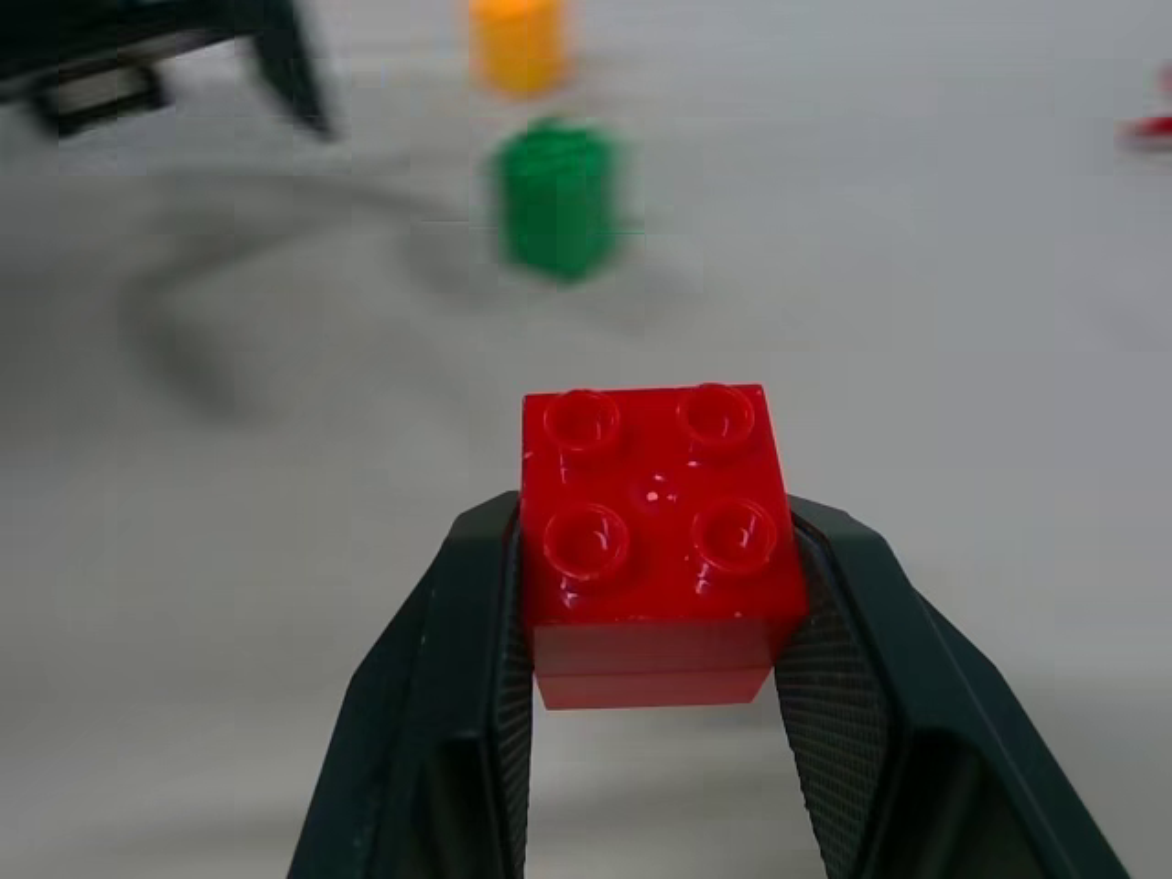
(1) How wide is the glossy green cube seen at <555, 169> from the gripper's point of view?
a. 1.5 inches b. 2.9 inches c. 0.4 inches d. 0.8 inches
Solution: a
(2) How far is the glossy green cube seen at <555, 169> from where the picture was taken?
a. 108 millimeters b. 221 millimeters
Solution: b
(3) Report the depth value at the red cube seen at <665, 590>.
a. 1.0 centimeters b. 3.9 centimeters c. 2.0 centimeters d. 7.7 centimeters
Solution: d
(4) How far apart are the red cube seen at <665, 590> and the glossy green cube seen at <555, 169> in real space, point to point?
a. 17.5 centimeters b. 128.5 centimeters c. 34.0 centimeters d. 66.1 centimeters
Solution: a
